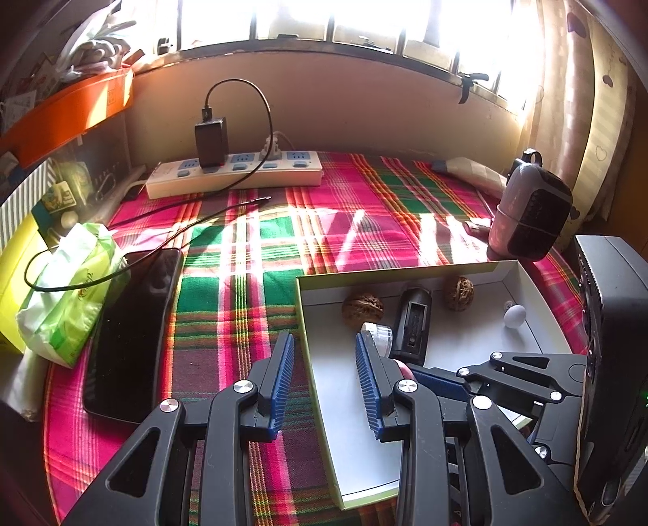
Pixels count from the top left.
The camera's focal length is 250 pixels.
the spot at [394, 462] → the plaid cloth located at [324, 227] length: 22.7cm
the plaid cloth located at [324, 227] depth estimate: 26.5cm
the spot at [398, 317]-the spot at [394, 462] closer to camera: the spot at [394, 462]
range the spot at [158, 319] to the spot at [398, 317]: 18.4cm
farther from viewpoint the spot at [158, 319] vs the spot at [328, 223]: the spot at [328, 223]
larger camera distance the spot at [301, 380] or the spot at [239, 108]: the spot at [239, 108]
range to the spot at [230, 182]: 29.7cm
true distance the spot at [239, 108] to the spot at [301, 380]: 44.6cm
